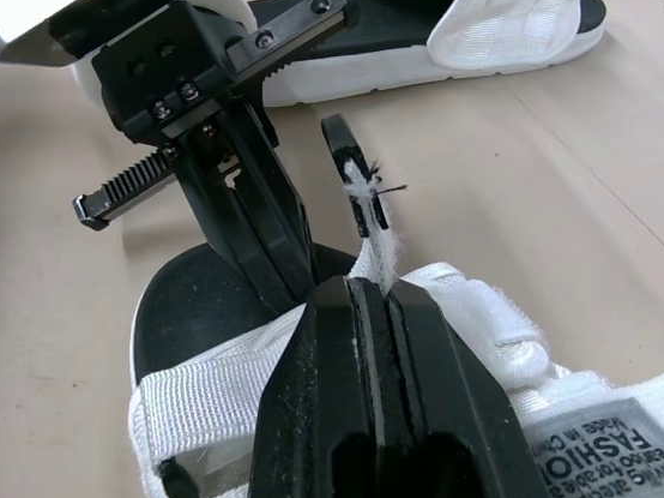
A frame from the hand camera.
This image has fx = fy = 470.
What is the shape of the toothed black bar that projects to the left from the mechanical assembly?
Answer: Long, straight and narrow
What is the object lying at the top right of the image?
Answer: A white sandal with a black insole
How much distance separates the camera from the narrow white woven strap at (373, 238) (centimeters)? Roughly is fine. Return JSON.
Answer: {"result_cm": 10}
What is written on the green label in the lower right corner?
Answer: The label is grey, not green; its legible text includes "FASHION".
